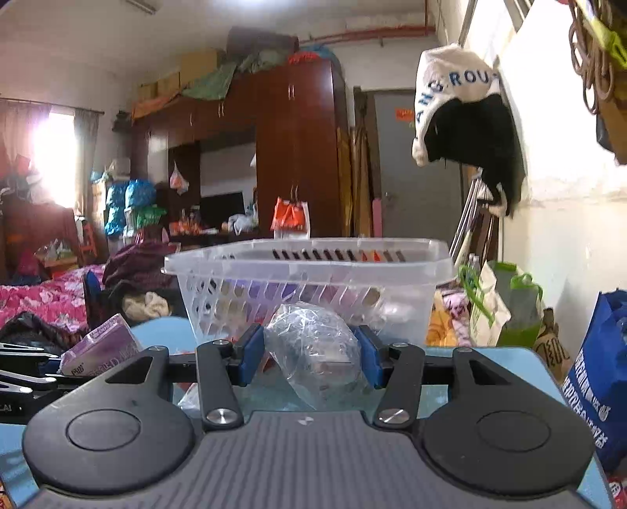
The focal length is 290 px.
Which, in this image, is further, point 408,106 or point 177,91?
point 177,91

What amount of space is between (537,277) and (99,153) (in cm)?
448.0

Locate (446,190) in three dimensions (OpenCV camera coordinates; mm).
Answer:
(1239, -655, 2418)

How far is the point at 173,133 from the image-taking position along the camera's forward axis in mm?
2865

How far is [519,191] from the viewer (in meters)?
1.014

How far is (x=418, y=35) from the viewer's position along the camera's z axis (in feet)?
7.371

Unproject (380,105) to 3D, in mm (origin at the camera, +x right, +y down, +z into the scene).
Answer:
(662, -1490, 2438)

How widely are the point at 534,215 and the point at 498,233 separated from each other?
1.450ft

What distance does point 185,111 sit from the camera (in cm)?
276.6

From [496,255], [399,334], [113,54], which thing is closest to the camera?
[399,334]

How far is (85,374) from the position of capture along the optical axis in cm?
13.6

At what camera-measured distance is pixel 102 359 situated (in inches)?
5.74

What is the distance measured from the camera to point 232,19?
2.302 m

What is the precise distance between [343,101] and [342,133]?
0.430 m

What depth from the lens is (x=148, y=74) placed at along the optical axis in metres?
3.003

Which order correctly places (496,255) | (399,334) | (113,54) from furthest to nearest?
1. (113,54)
2. (496,255)
3. (399,334)

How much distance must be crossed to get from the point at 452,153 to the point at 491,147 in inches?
7.44

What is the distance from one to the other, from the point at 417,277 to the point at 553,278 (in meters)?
0.939

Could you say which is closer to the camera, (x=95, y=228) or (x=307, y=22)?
(x=307, y=22)

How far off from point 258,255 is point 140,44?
12.448 feet

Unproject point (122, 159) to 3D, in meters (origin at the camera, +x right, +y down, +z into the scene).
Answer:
(-2.445, -1.334, 3.078)

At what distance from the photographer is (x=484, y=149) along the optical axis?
3.356 feet

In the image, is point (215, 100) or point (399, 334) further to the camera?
point (215, 100)
